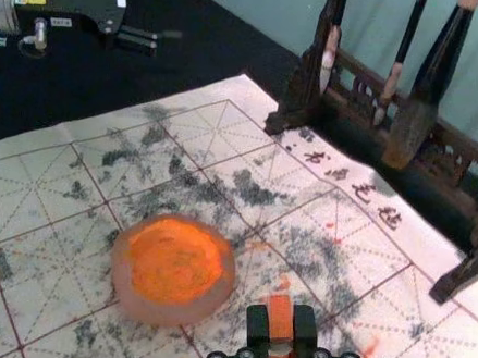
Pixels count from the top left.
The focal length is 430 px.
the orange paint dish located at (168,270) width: 0.09 m.
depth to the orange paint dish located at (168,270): 0.33 m.
